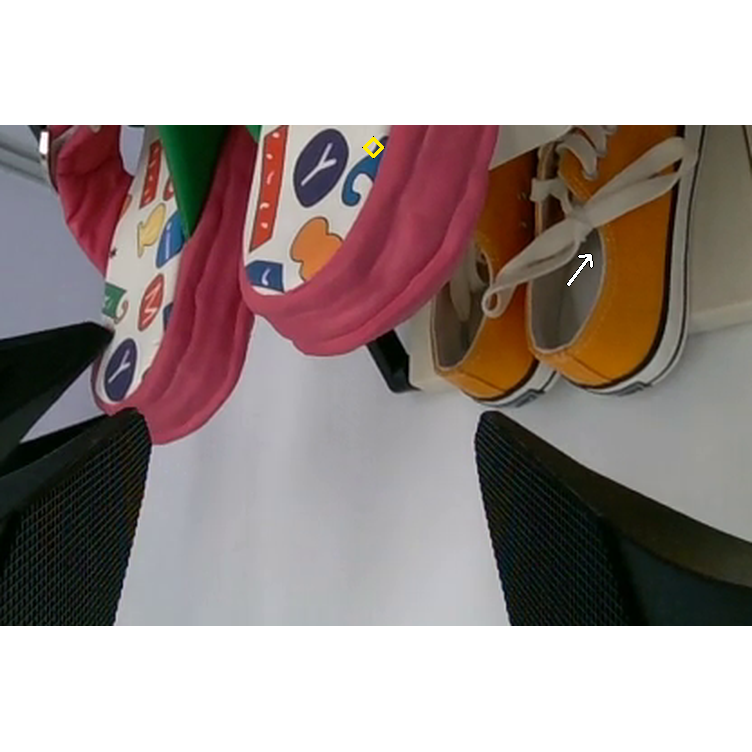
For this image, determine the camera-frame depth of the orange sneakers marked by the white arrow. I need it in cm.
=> Approximately 36.6 cm.
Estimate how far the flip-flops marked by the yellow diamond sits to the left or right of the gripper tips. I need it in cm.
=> About 1.7 cm right, I think.
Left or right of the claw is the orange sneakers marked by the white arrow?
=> From what I can see, right.
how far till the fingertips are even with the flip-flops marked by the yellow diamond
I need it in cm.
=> Roughly 8.5 cm.
